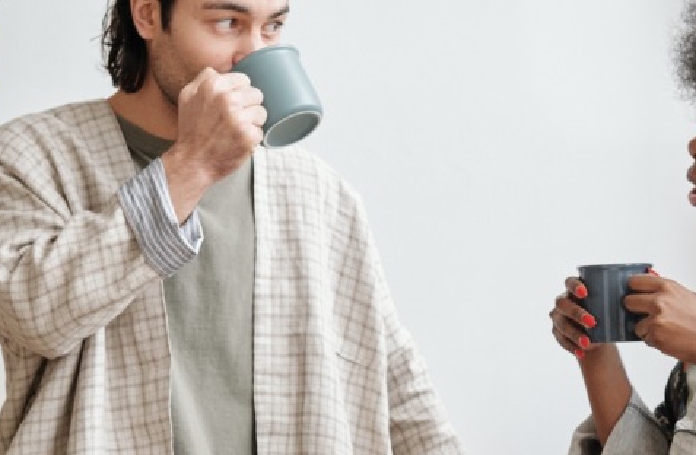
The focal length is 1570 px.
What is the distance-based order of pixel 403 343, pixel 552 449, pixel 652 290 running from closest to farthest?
1. pixel 652 290
2. pixel 403 343
3. pixel 552 449

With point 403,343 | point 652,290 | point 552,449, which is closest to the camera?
point 652,290

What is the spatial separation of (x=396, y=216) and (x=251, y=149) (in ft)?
3.48

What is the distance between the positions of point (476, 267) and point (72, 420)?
1080mm

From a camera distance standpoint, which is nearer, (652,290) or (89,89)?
(652,290)

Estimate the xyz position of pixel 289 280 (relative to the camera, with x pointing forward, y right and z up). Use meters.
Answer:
(2.03, -0.08, -0.07)

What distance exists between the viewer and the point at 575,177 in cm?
284

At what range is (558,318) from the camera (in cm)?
184

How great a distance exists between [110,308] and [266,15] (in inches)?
17.1

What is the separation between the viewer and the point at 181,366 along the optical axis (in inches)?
77.6

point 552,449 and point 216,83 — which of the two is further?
point 552,449

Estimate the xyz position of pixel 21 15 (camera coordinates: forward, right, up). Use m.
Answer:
(2.89, -0.60, 0.39)

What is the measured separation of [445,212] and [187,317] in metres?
0.95

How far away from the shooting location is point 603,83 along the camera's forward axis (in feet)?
9.33

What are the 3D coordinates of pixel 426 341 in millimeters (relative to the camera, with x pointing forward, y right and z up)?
(2830, 142, -207)

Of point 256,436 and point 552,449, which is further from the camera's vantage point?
point 552,449

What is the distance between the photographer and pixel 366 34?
9.39ft

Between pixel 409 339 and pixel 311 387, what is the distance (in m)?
0.25

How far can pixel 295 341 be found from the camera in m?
2.02

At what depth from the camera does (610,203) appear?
283 centimetres

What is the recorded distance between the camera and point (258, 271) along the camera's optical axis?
6.60ft

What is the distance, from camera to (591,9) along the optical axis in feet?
9.36

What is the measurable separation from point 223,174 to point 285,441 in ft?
1.20
